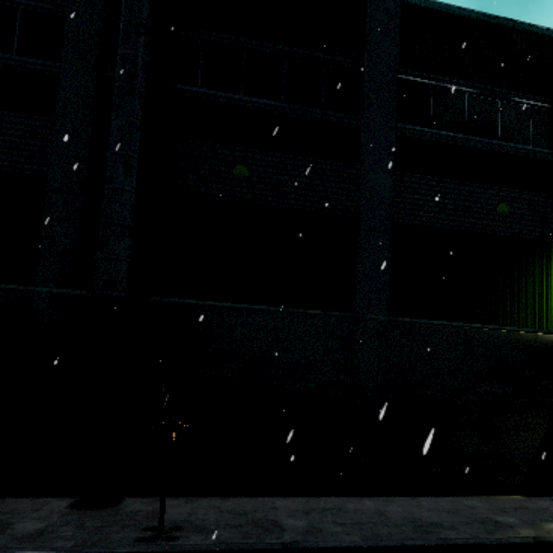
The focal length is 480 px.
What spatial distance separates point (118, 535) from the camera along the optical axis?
8.74 m

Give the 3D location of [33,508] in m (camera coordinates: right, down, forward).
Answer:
(-5.12, 5.06, 10.70)

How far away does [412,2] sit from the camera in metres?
15.9

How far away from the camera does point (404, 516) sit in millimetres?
10142

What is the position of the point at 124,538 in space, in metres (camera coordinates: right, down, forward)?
(-2.67, 4.72, 8.56)

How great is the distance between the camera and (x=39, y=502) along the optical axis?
11.3 m

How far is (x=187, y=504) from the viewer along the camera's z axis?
1119 cm

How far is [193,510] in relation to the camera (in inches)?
418

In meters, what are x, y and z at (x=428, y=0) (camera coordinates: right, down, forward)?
(4.84, -8.33, 15.68)

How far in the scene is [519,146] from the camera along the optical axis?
49.6ft

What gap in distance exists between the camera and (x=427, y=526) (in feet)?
30.4

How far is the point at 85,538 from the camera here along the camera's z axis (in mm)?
8572
